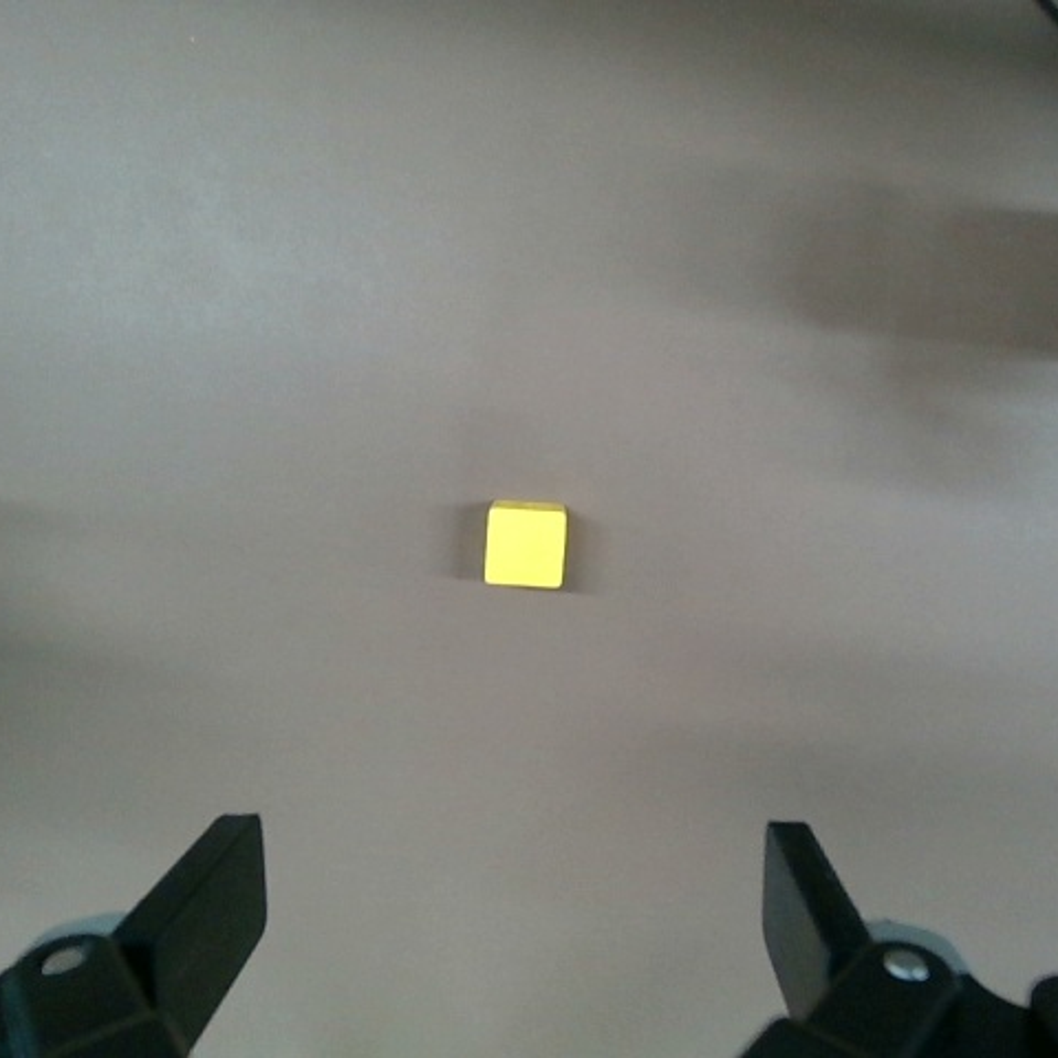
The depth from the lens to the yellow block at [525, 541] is 548 mm.
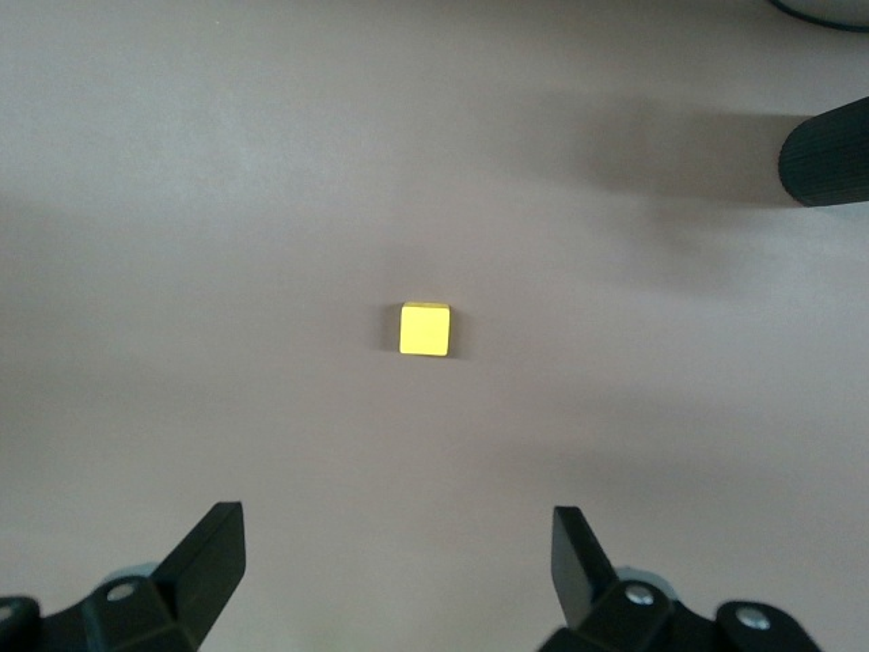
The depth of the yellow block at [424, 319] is 546 mm.
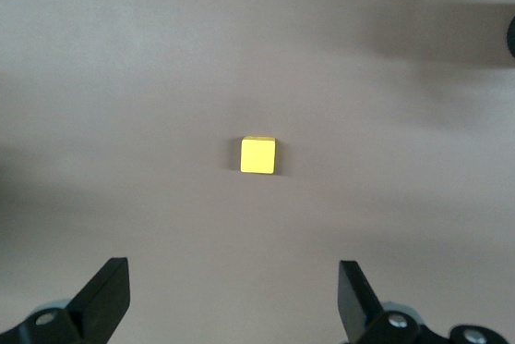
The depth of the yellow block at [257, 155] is 534 mm.
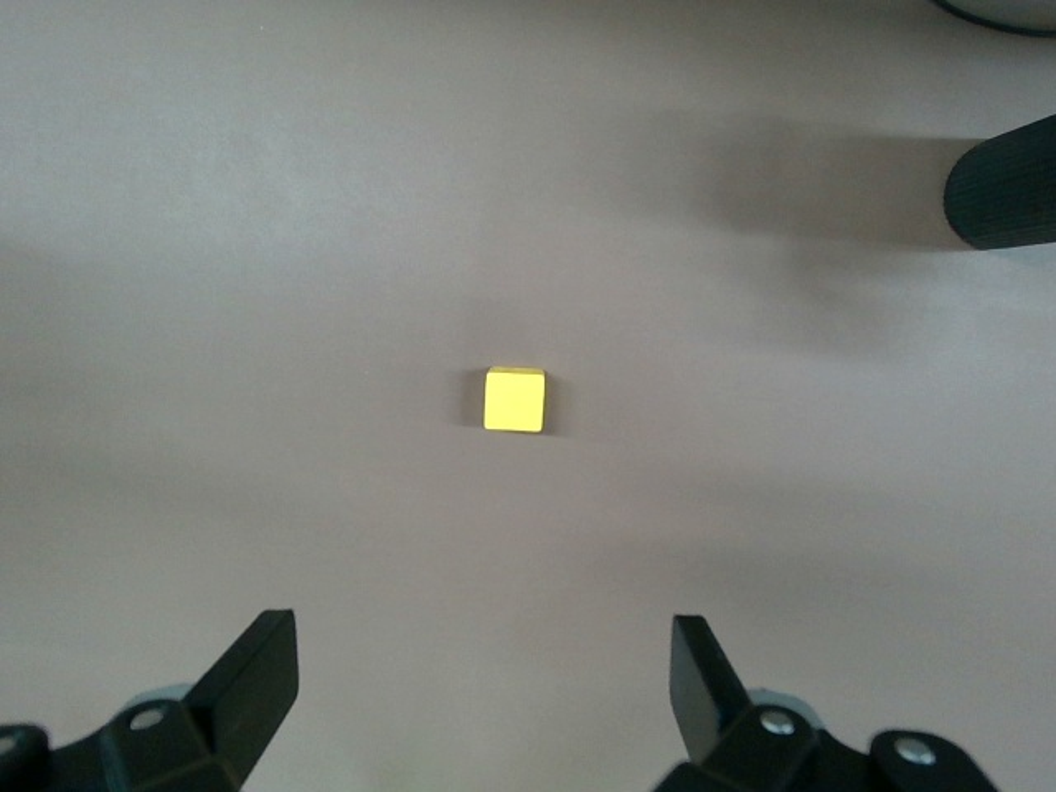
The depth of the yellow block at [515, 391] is 546 mm.
